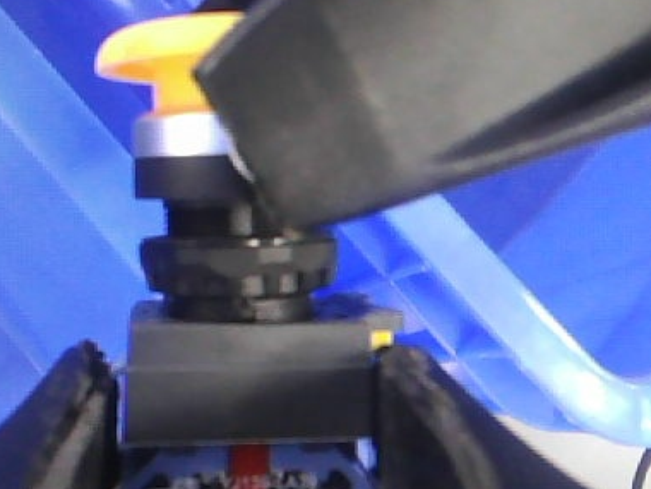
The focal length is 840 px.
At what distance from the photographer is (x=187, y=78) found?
0.334 feet

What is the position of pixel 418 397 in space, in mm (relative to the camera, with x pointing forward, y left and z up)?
(100, -11, -18)

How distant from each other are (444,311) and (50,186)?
3.88 inches

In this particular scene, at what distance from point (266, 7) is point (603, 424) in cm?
14.8

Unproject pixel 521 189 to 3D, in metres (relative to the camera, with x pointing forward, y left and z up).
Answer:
(0.408, -0.092, 0.026)

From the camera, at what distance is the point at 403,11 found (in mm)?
83

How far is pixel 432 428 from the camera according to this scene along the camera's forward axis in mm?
94

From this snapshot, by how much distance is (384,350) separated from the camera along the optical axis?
4.33 inches

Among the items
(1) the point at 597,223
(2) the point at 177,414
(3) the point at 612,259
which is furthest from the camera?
(1) the point at 597,223

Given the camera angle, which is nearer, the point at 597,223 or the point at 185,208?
the point at 185,208

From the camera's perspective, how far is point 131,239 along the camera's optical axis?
0.168 meters

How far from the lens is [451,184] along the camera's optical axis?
3.48 inches

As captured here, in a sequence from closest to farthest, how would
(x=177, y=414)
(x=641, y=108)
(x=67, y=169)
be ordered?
(x=641, y=108), (x=177, y=414), (x=67, y=169)

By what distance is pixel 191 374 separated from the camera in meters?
0.104

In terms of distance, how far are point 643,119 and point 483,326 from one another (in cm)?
11.6

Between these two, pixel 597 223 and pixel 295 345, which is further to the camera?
pixel 597 223

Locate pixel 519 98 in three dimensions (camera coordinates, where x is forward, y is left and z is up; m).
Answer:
(0.085, -0.019, 0.014)

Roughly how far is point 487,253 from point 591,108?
0.115m

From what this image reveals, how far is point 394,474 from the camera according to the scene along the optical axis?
0.106 m

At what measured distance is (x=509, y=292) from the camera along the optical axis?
19.8 cm

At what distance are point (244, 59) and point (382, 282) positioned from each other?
133 mm

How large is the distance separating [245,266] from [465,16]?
40 mm

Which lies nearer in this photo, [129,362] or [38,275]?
[129,362]
